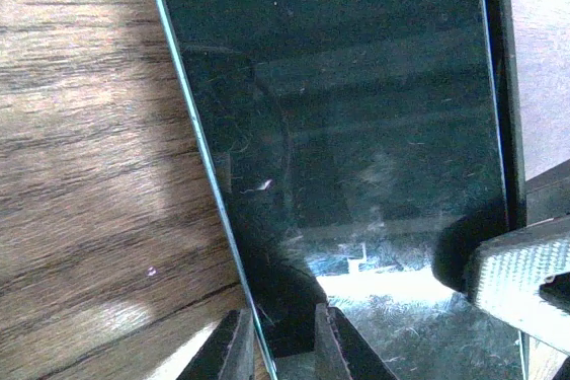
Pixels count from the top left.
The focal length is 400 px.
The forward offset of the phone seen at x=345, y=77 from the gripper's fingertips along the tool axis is 20mm.
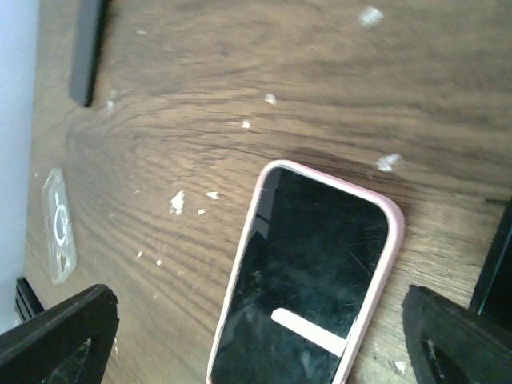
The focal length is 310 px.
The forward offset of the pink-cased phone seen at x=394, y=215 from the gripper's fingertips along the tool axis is 34mm.
